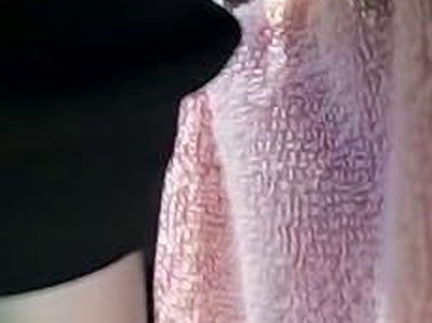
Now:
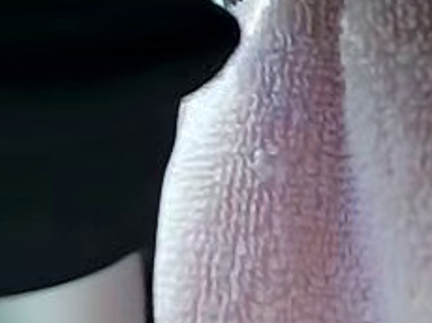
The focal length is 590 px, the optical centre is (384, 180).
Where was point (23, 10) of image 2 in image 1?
on the gripper
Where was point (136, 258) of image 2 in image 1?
on the gripper
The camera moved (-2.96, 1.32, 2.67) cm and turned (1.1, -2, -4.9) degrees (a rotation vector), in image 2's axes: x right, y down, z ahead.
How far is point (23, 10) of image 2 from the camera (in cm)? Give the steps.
Match in image 1: it moves with the camera, so can't triangulate
Depth by eye ≈ 6.1 cm
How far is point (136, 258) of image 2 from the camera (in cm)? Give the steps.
Match in image 1: it moves with the camera, so can't triangulate
Depth by eye ≈ 8.4 cm
